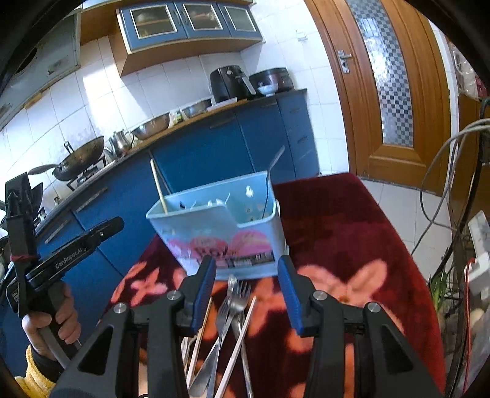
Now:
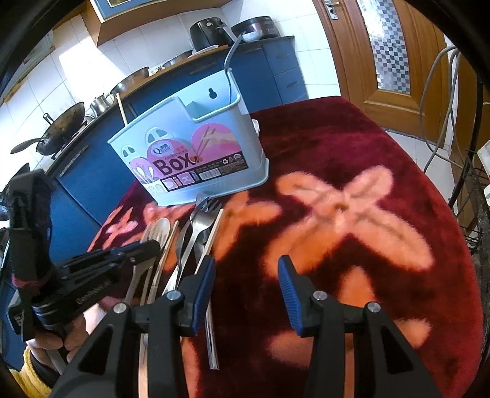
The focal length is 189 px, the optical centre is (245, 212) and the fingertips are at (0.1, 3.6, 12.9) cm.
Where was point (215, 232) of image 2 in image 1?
[250, 316]
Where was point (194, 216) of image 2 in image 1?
[231, 299]
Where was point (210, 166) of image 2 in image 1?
[244, 258]
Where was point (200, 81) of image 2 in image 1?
[240, 180]
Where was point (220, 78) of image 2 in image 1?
[260, 182]
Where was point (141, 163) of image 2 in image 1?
[180, 244]
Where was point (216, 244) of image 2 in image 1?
[250, 325]
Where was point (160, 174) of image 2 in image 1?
[198, 256]
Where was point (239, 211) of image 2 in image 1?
[267, 297]
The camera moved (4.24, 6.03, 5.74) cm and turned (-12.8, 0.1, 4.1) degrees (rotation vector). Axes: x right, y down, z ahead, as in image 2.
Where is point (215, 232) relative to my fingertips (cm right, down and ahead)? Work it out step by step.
Match in image 1: (250, 316)
Lens distortion: noticeable, but triangulation still works here
Corrected for the turn = (250, 316) rotated by (12.8, -0.1, -4.1) degrees = (255, 266)
Disparity in x = 255 - 215 = 40 px
Pixels from centre = 255 - 245 = 10 px
Depth = (focal length * move right - pixels from centre * move ahead) / disparity = (189 * 4.24 - 10 * 5.74) / 40 = (801.36 - 57.4) / 40 = 743.96 / 40 = 18.6 cm
Right of the camera = (x - centre x) * depth / focal length = (215 - 245) * 18.6 / 189 = -3.0 cm
Down from the camera = (y - centre y) * depth / focal length = (232 - 212) * 18.6 / 189 = 2.0 cm
From the fingertips = (right, down, depth) - fingertips = (-3.0, 2.0, 18.6) - (0.1, 3.6, 12.9) = (-3.1, -1.6, 5.7) cm
Between the fingers? no
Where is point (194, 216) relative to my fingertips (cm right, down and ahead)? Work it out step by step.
Match in image 1: (231, 299)
Lens distortion: small
Corrected for the turn = (231, 299) rotated by (12.8, -0.1, -4.1) degrees = (236, 253)
Disparity in x = 236 - 194 = 42 px
Pixels from centre = 236 - 245 = -9 px
Depth = (focal length * move right - pixels from centre * move ahead) / disparity = (189 * 4.24 - (-9) * 5.74) / 42 = (801.36 - (-51.66)) / 42 = 853.02 / 42 = 20.3 cm
Right of the camera = (x - centre x) * depth / focal length = (194 - 245) * 20.3 / 189 = -5.5 cm
Down from the camera = (y - centre y) * depth / focal length = (216 - 212) * 20.3 / 189 = 0.4 cm
From the fingertips = (right, down, depth) - fingertips = (-5.5, 0.4, 20.3) - (0.1, 3.6, 12.9) = (-5.6, -3.2, 7.4) cm
Between the fingers? no
